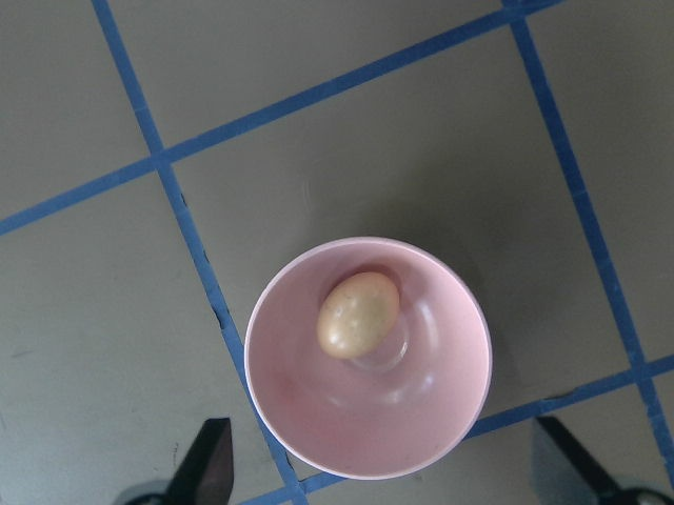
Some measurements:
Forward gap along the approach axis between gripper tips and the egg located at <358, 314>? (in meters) ~0.125 m.
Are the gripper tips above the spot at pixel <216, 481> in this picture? Yes.
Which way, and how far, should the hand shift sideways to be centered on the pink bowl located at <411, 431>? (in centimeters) Right: 2.9 cm.
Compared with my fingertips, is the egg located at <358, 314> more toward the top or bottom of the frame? Top.
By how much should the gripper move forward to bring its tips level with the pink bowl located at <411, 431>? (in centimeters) ~12.1 cm.
